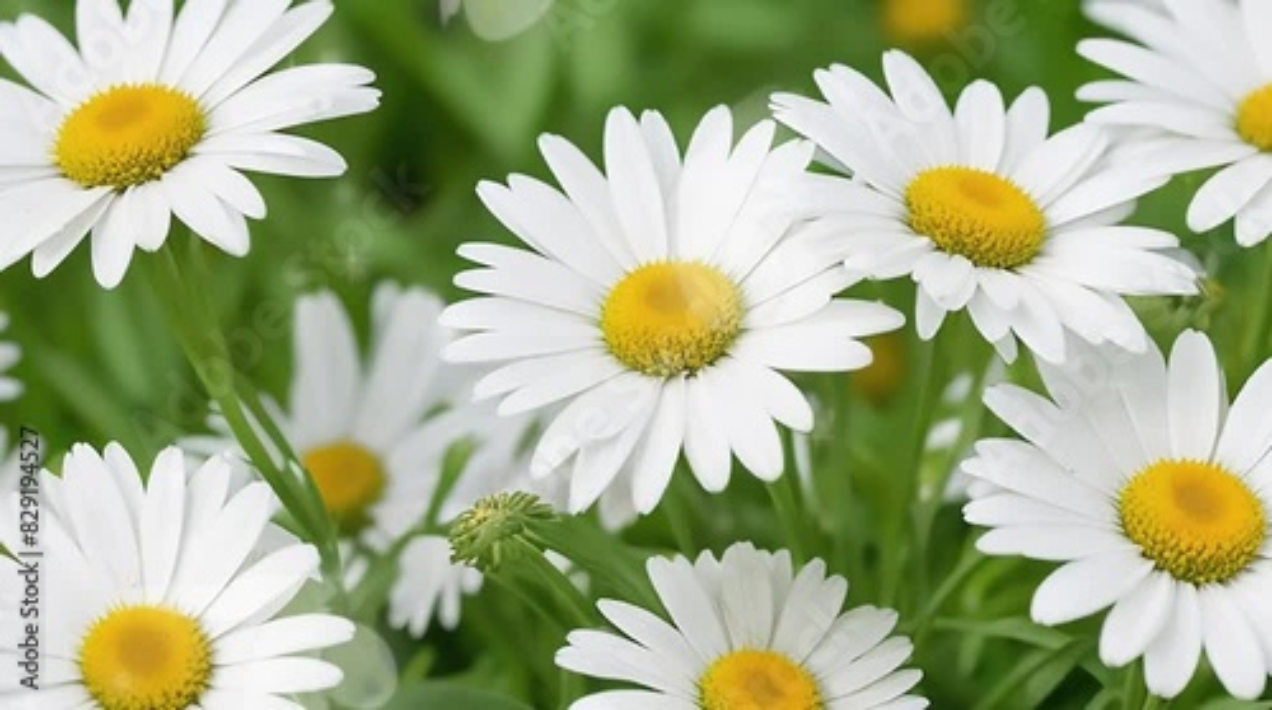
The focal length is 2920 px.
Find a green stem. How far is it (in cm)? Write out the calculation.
Pixel: (230, 400)
Edge pixels: (159, 253), (342, 601)
Apparent size = √((342 - 159)² + (601 - 253)²) = 393 px
Real size ≈ 4.7 cm
Distance from the camera = focal length × real size / apparent size = 2920 × 4.7 / 393 = 34.9 cm
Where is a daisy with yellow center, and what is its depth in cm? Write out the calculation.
Pixel: (657, 306)
Edge pixels: (479, 393), (820, 235)
Apparent size = √((820 - 479)² + (393 - 235)²) = 376 px
Real size ≈ 4.2 cm
Distance from the camera = focal length × real size / apparent size = 2920 × 4.2 / 376 = 32.6 cm
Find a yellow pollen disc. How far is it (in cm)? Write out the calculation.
Pixel: (128, 136)
Edge pixels: (54, 159), (202, 113)
Apparent size = √((202 - 54)² + (159 - 113)²) = 155 px
Real size ≈ 1.8 cm
Distance from the camera = focal length × real size / apparent size = 2920 × 1.8 / 155 = 33.9 cm
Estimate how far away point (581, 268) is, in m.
0.333
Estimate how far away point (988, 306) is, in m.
0.319
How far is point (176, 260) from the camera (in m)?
0.347
